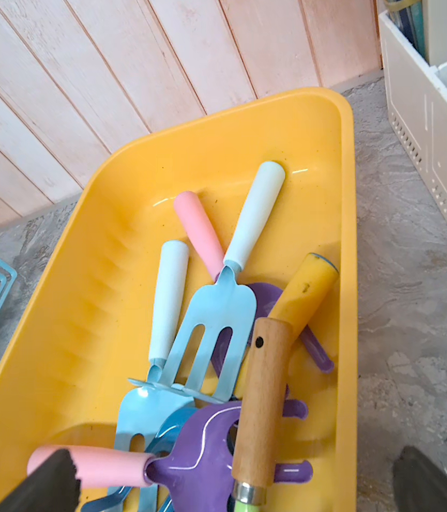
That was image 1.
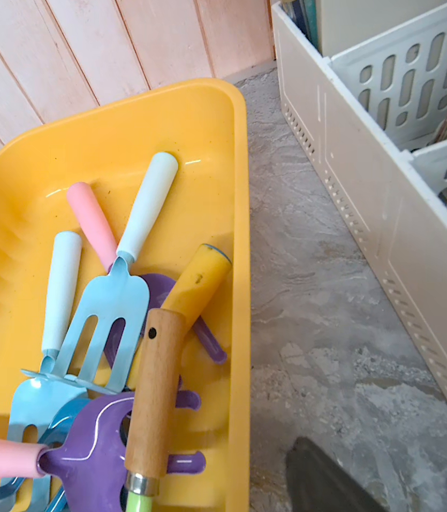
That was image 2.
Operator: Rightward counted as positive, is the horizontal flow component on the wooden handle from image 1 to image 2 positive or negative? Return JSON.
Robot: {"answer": "negative"}
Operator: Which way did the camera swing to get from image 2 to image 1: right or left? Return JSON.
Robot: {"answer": "left"}
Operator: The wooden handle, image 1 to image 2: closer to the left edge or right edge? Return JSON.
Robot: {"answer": "left edge"}
